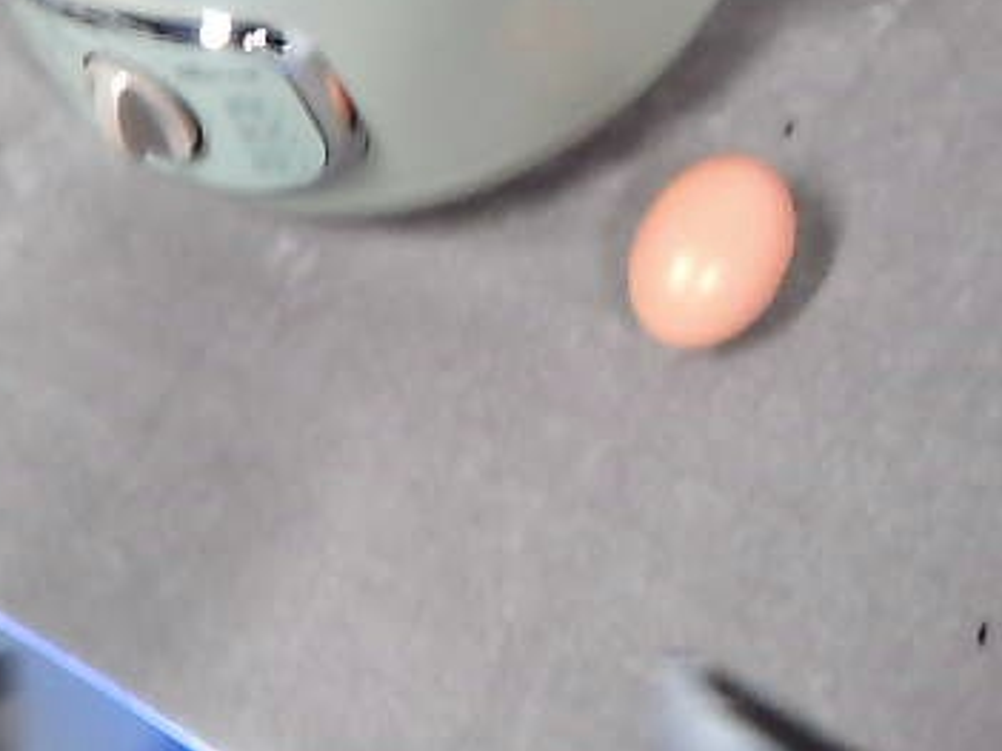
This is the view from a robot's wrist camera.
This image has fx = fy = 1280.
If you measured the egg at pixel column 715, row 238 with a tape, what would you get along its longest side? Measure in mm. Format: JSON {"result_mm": 59}
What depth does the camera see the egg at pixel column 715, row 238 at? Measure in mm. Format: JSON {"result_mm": 360}
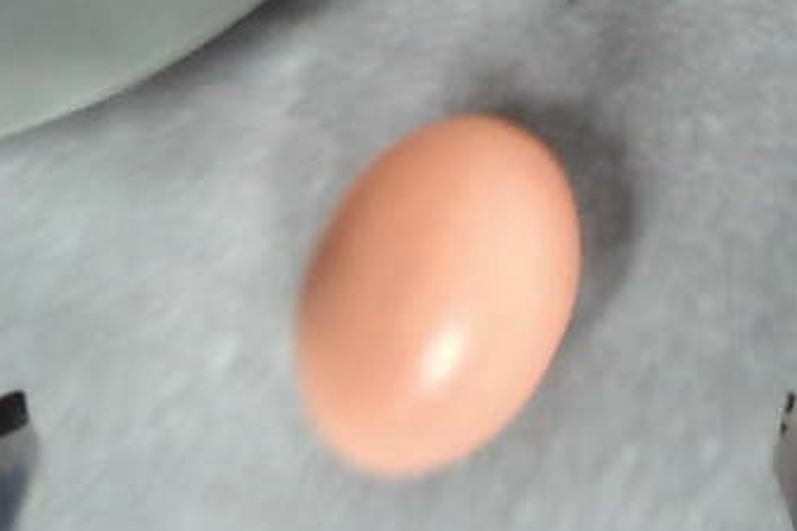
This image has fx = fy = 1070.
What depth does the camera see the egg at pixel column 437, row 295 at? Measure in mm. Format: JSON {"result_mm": 163}
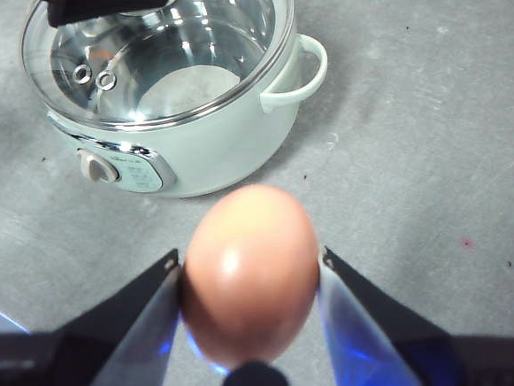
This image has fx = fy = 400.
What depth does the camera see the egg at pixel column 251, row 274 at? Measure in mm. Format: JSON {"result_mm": 105}
